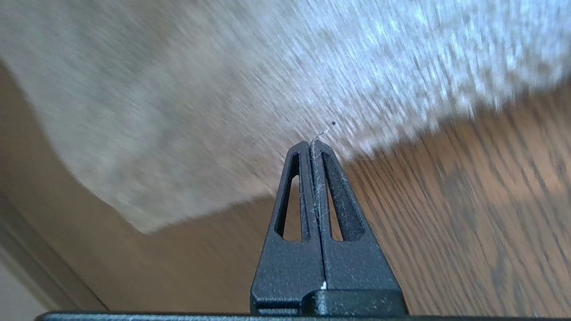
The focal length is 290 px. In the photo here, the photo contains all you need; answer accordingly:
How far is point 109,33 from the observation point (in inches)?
8.97

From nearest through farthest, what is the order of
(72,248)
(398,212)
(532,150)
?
(532,150) → (398,212) → (72,248)

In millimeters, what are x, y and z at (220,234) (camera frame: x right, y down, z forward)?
(-66, 72, 282)

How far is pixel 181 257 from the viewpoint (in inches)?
13.27

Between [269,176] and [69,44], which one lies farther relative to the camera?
[69,44]

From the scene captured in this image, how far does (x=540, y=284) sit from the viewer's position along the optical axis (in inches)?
6.69

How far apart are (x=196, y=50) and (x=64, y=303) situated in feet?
2.21

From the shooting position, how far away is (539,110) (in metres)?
0.14

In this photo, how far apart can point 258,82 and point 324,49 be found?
1.87 inches

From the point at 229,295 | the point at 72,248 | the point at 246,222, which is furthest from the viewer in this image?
the point at 72,248

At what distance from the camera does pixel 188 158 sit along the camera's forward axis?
0.25 meters

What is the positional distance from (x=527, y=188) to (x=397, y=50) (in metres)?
0.10

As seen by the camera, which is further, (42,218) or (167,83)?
(42,218)

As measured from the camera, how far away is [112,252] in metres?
0.45

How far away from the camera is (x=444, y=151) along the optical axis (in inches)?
6.40

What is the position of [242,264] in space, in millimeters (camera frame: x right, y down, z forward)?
(-44, 101, 283)

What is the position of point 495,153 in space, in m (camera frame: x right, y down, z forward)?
(0.111, -0.005, 0.151)

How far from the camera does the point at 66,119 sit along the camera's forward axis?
330mm

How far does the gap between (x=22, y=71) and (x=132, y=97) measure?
201 mm

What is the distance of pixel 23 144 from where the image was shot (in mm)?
434

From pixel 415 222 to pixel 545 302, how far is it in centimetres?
8.7

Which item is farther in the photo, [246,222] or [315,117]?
[246,222]

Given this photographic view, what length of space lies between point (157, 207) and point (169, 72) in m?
0.16
